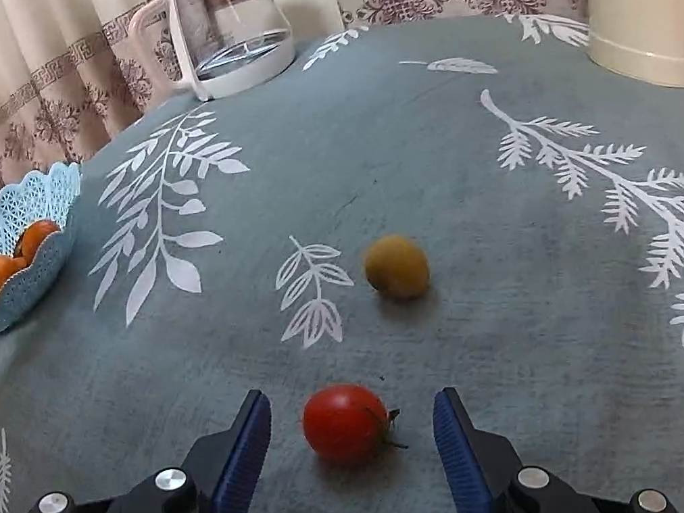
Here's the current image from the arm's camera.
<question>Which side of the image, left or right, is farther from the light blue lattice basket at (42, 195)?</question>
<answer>right</answer>
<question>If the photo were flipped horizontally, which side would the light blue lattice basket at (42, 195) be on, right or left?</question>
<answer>right</answer>
